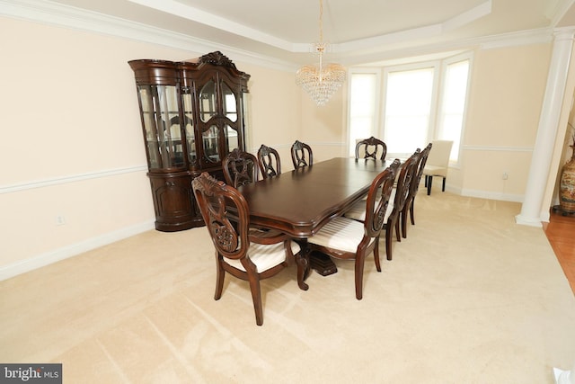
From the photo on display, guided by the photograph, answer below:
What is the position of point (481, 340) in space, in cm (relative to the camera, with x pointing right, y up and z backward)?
(120, -92, -169)

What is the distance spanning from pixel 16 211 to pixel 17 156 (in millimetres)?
502

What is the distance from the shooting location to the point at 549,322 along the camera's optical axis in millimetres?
1819

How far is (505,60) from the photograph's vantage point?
3.98 meters

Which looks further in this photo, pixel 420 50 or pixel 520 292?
pixel 420 50

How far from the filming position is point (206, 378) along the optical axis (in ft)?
4.89

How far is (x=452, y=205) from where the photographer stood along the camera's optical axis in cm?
418

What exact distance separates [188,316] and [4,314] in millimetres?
1378

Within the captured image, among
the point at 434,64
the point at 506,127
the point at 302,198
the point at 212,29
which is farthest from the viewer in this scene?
the point at 434,64

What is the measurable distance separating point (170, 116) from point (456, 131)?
4.68m

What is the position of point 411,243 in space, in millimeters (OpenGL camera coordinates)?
(1352, -561, -2992)

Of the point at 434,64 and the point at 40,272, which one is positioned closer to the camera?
the point at 40,272

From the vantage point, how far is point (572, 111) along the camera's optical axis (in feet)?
12.1

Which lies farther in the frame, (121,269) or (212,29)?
(212,29)

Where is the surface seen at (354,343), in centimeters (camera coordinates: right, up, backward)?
(41, -94, -168)

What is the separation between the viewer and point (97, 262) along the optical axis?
2748 millimetres

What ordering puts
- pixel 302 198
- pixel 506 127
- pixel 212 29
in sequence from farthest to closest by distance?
pixel 506 127 > pixel 212 29 > pixel 302 198

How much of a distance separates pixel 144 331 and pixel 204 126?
2411 millimetres

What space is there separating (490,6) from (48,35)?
4.49 meters

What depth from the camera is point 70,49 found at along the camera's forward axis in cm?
266

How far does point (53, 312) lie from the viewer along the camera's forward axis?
2.03 m

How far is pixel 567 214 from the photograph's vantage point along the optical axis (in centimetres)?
370

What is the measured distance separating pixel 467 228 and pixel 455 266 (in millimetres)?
1059
